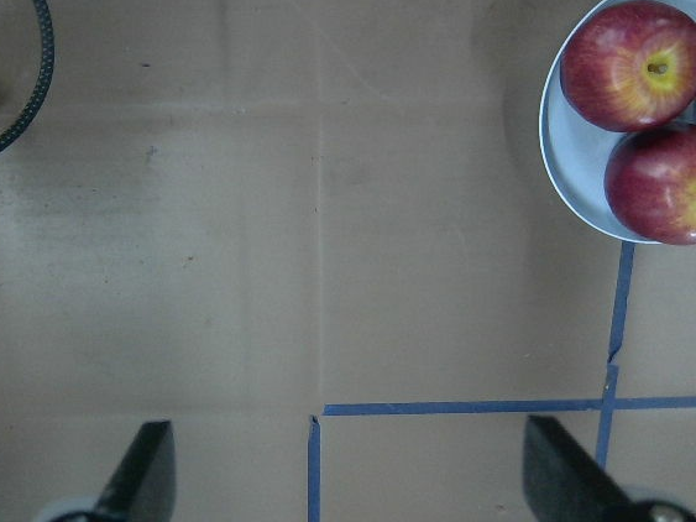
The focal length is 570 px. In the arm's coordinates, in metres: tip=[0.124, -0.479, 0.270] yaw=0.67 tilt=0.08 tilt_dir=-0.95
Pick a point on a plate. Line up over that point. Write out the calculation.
Plate: at (576, 147)
Going straight down, the gripper lands at: (321, 240)
Offset right in the image ≈ 0.182 m
Offset up in the image ≈ 0.065 m
Image right, in the arm's axes = (cos(yaw), sin(yaw)) = (cos(0.67), sin(0.67)) = (0.784, 0.621)
Image up, in the arm's axes = (-sin(yaw), cos(yaw)) = (-0.621, 0.784)
Move = offset right × image right + offset up × image up = 0.182 × (0.784, 0.621) + 0.065 × (-0.621, 0.784) = (0.102, 0.164) m
Target = tip + move = (0.124, -0.479) + (0.102, 0.164) = (0.226, -0.315) m
Distance to move = √(0.102² + 0.164²) = 0.193 m
Lined up before the move (within 0.02 m)? 0.193 ≥ 0.02, so no
